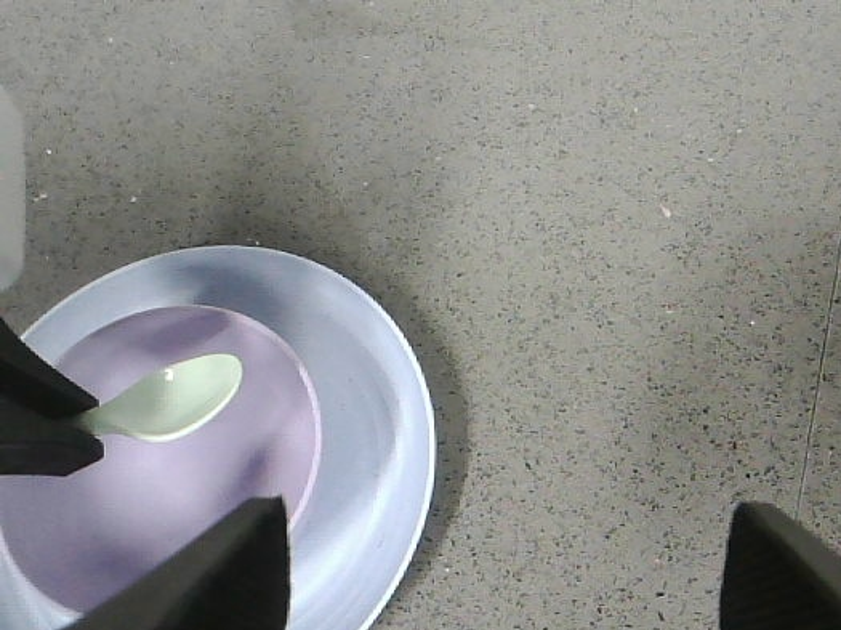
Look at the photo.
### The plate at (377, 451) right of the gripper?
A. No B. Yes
A

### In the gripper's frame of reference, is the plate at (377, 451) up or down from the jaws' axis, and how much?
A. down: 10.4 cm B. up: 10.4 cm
A

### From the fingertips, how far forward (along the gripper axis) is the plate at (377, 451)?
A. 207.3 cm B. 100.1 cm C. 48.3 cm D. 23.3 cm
D

